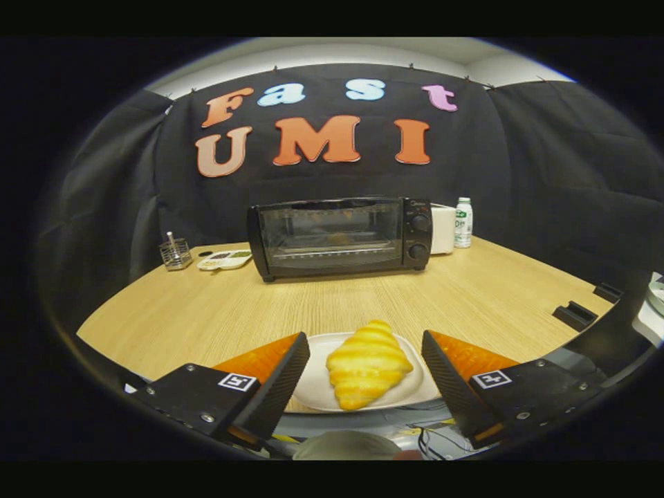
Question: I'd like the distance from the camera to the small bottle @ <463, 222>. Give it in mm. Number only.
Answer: 595

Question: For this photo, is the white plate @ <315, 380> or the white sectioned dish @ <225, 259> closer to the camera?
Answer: white plate

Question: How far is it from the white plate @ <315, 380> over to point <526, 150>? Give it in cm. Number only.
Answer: 133.0

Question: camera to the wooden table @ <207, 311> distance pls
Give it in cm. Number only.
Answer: 35.3

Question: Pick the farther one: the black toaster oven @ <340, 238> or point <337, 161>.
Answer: point <337, 161>

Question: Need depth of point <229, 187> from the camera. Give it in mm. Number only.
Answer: 938

